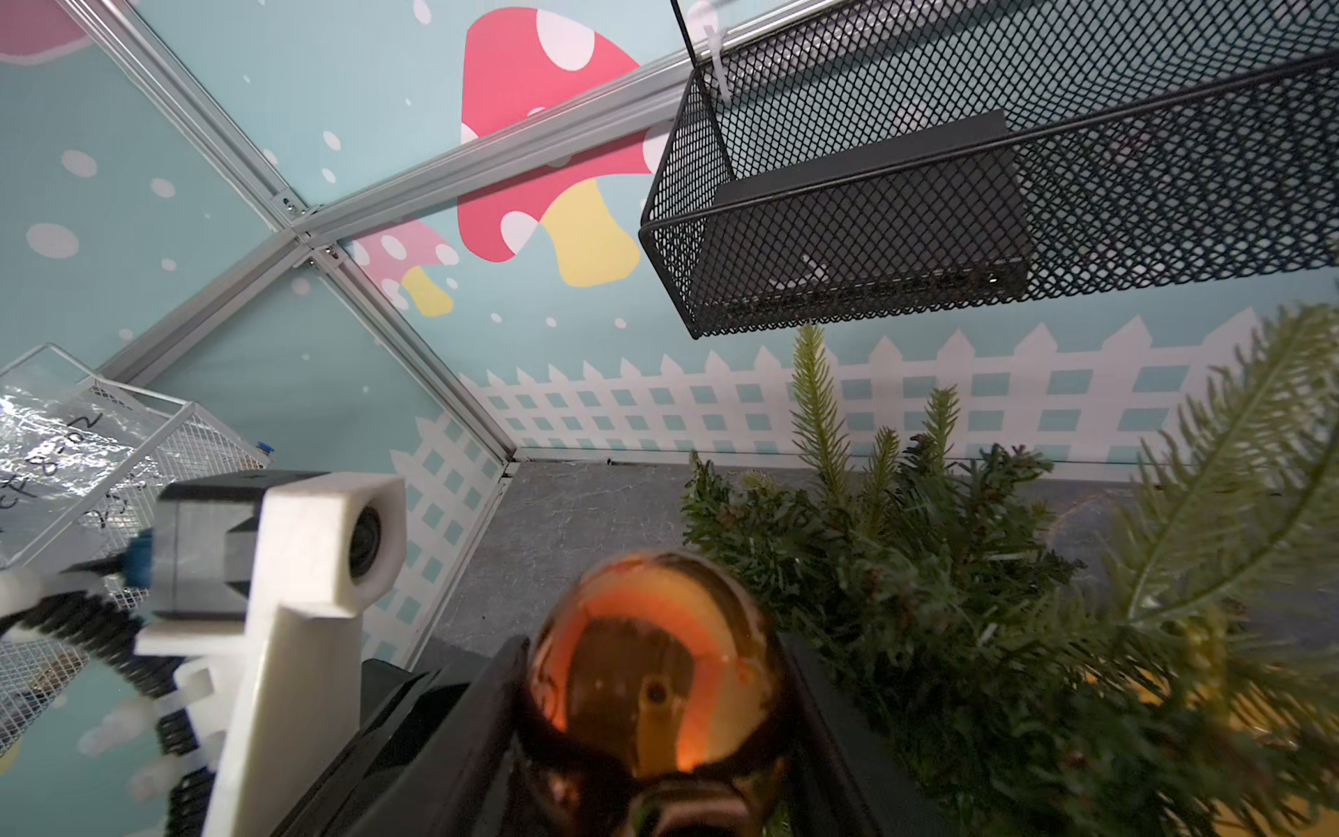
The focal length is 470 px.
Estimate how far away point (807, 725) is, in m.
0.072
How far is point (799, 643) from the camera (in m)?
0.085
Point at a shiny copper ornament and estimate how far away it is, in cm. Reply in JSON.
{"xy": [653, 704], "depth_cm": 6.9}
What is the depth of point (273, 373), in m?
0.556
